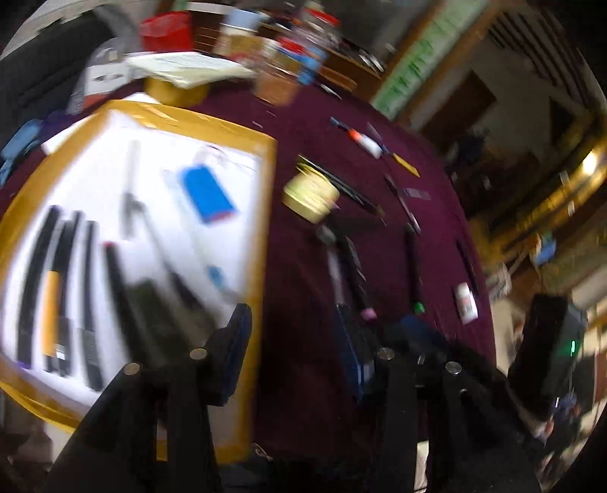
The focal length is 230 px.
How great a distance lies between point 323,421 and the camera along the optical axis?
0.520 ft

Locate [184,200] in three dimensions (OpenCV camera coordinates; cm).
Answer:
(-10.4, -4.7, 20.5)

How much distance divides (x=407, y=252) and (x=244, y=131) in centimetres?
28.5

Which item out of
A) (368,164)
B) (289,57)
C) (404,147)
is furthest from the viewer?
(404,147)

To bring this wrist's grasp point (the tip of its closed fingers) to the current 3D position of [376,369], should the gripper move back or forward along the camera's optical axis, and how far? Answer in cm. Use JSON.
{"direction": "back", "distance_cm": 5.9}

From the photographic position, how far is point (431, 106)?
134.07 inches

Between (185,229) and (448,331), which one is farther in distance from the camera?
(448,331)

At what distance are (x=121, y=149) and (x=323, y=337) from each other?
0.965ft

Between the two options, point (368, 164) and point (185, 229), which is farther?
point (368, 164)

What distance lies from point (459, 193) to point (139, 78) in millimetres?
3411

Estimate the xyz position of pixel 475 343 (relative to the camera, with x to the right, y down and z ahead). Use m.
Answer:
(0.330, 0.170, 0.301)

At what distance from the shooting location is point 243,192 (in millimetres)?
245

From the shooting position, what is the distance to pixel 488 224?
1685mm

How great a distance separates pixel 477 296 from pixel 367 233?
0.32 metres

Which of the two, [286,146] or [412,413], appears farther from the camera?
[286,146]

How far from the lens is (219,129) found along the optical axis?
0.797ft

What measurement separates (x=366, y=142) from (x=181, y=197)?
389 millimetres

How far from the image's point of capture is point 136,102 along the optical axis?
0.20m

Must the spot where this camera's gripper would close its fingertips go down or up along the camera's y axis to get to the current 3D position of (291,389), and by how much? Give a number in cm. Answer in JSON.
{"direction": "down", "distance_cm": 7.8}

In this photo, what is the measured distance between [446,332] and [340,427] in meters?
0.23

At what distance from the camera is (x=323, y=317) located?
0.21 metres

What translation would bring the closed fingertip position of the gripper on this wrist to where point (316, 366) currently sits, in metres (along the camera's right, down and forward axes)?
(0.022, 0.067, 0.054)

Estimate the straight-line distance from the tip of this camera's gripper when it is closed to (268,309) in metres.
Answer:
0.07

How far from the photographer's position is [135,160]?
19.9cm

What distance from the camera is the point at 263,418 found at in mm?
144

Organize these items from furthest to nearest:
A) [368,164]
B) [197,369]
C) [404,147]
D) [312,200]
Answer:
[404,147] → [368,164] → [312,200] → [197,369]

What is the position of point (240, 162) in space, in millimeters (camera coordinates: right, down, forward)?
(-63, -106, 267)
